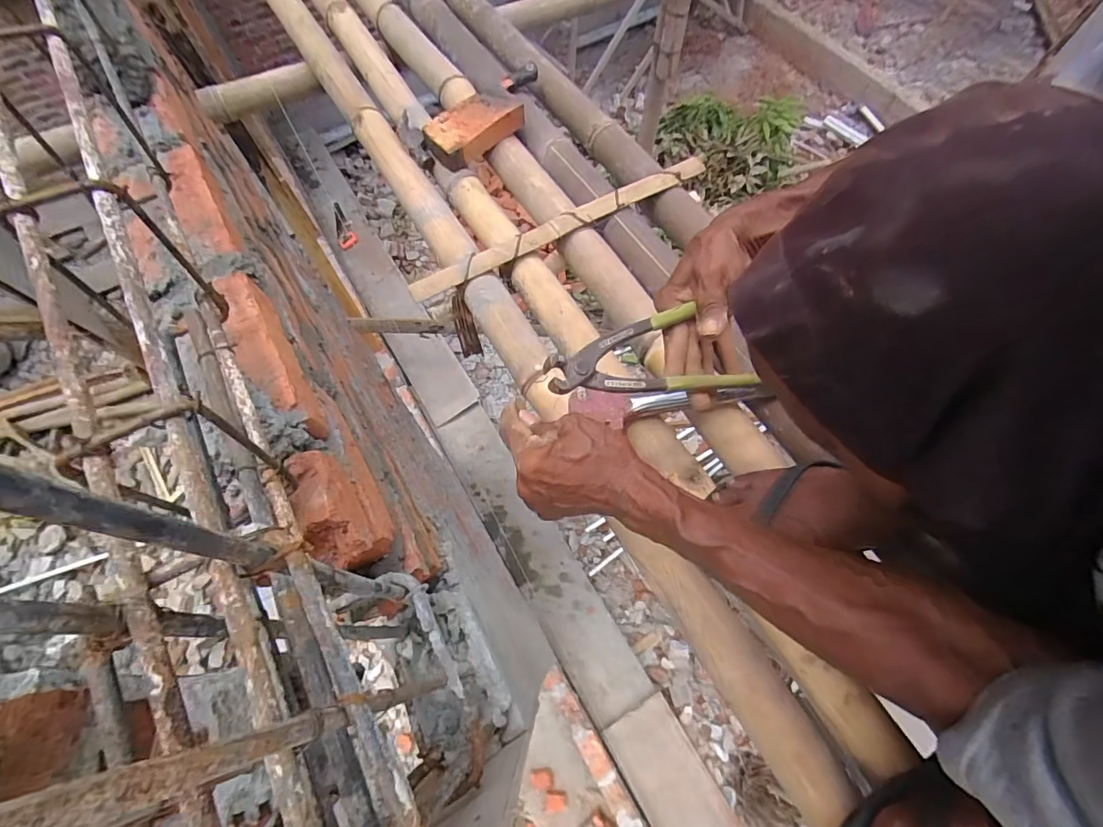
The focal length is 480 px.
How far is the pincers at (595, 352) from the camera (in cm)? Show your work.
Endpoints: (549, 384), (760, 379)
Real size ~ 18.0 cm
Size in pixels = sqrt((760 - 549)**2 + (384 - 379)**2) = 211 px
Depth = focal length * real size / size in pixels = 480 * 18.0 / 211 = 40.9 cm
